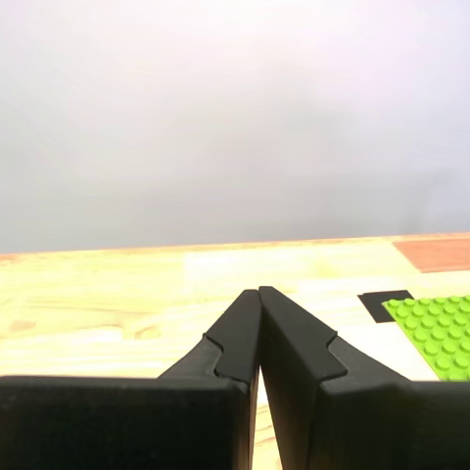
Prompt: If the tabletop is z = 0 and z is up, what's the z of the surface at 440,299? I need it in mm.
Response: 0

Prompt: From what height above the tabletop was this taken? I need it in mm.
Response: 224

